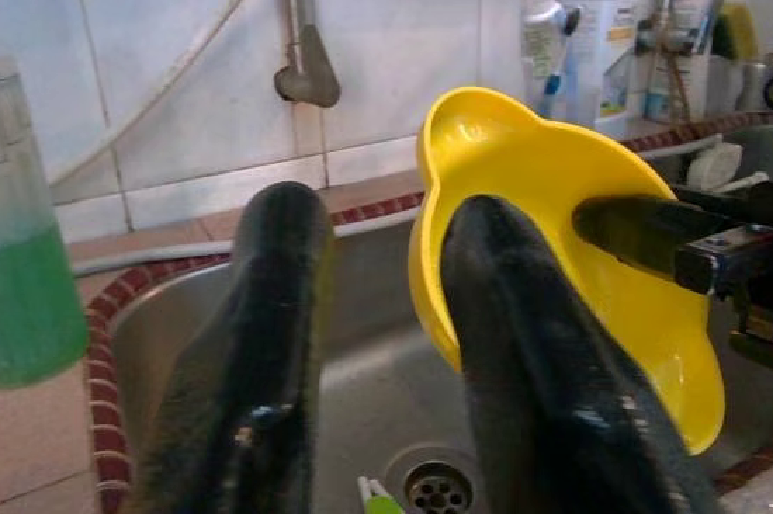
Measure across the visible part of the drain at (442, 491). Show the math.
True span ≈ 4.9 cm
Opposite edges: (405, 491), (471, 491)
Span in pixels = 471 − 405 = 66 px
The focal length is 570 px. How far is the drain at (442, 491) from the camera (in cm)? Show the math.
Depth = focal length × true span ÷ span in pixels = 570 × 4.9 ÷ 66 = 42.3 cm
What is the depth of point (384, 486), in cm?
41.8
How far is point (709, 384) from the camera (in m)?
0.22
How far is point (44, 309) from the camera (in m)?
0.30
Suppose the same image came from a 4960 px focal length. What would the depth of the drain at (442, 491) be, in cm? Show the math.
Depth = focal length × true span ÷ span in pixels = 4960 × 4.9 ÷ 66 = 368.2 cm
